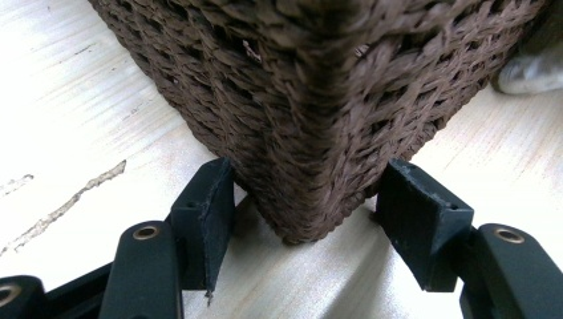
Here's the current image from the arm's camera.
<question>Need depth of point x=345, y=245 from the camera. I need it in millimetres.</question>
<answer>104mm</answer>
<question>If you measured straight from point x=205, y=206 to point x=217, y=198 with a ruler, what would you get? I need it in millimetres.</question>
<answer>8mm</answer>
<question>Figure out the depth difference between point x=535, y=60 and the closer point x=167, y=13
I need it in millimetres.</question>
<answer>62mm</answer>
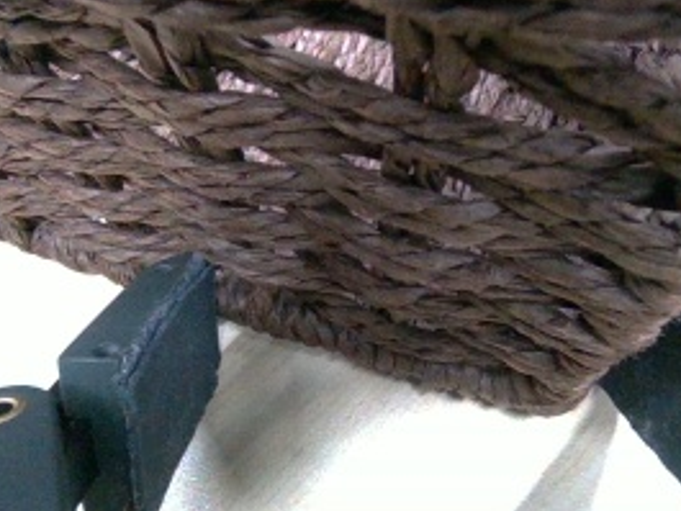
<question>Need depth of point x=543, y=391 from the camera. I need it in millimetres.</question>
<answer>80mm</answer>
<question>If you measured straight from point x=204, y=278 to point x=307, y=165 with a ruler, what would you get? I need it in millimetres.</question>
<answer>27mm</answer>
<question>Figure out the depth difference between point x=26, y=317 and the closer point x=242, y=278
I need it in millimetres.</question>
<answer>29mm</answer>
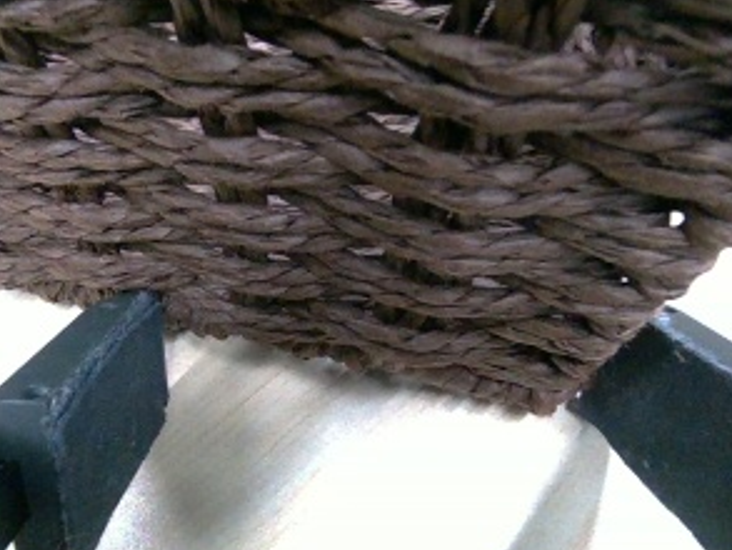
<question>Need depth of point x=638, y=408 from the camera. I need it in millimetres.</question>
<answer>80mm</answer>
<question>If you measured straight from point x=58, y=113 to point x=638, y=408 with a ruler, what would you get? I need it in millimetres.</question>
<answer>88mm</answer>
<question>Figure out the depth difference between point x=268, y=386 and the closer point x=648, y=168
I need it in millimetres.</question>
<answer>51mm</answer>
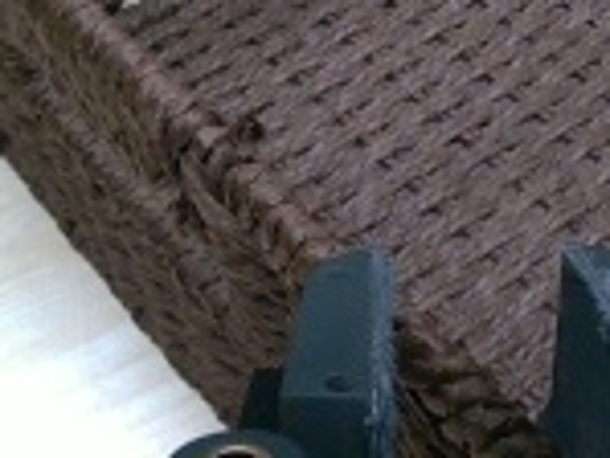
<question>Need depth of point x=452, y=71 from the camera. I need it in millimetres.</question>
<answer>298mm</answer>
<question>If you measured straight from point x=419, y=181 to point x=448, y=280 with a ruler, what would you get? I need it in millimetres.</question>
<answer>37mm</answer>
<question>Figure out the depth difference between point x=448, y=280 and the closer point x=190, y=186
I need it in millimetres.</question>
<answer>91mm</answer>
